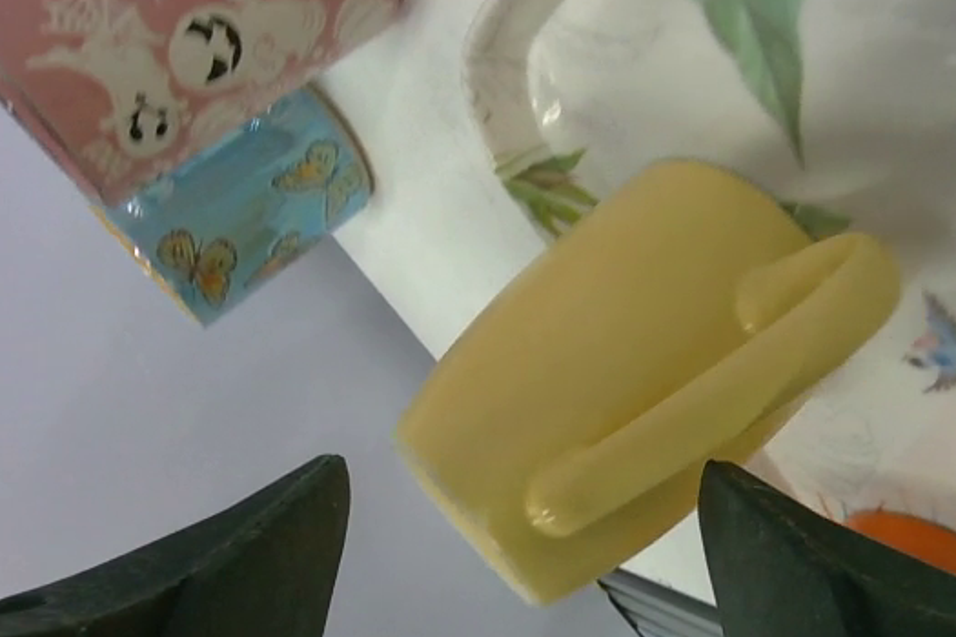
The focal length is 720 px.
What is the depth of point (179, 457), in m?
0.51
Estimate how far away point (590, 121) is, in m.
0.21
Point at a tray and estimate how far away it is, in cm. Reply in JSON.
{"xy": [920, 97], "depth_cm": 12.8}
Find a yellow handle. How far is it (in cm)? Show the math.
Position in the image: (807, 308)
Opposite edges: (536, 525), (883, 247)
Span in pixels = sqrt((883 - 536)^2 + (525 - 247)^2) = 445 px
Real span ≈ 9.1 cm
Depth = focal length * real span / span in pixels = 720 * 9.1 / 445 = 14.7 cm
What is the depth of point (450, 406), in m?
0.17
